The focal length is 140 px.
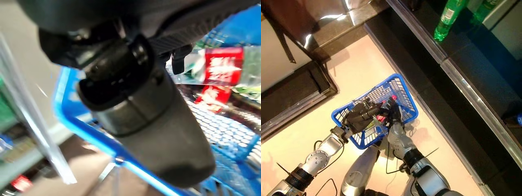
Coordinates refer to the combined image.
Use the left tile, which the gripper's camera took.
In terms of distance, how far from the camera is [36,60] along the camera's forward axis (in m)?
0.674
